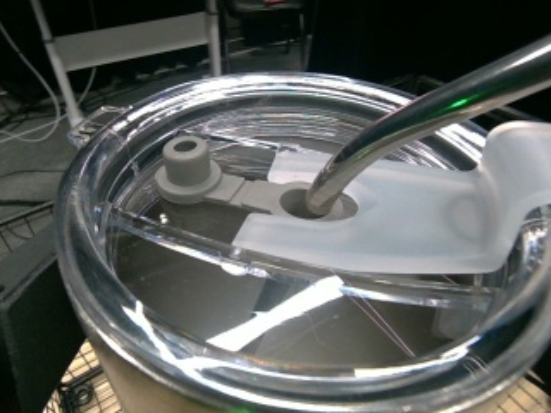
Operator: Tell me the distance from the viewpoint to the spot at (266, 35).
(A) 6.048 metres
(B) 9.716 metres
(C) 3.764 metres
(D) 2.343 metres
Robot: (D) 2.343 metres
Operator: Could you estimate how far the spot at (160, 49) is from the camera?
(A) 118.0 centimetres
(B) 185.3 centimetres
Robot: (B) 185.3 centimetres
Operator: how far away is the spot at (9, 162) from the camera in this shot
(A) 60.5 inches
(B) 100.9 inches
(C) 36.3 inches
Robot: (A) 60.5 inches
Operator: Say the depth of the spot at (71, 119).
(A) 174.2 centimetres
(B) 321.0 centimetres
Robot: (A) 174.2 centimetres
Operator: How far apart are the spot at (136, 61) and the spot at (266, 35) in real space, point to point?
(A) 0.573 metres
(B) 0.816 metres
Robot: (B) 0.816 metres
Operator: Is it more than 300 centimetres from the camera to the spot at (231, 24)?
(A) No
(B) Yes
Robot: (A) No
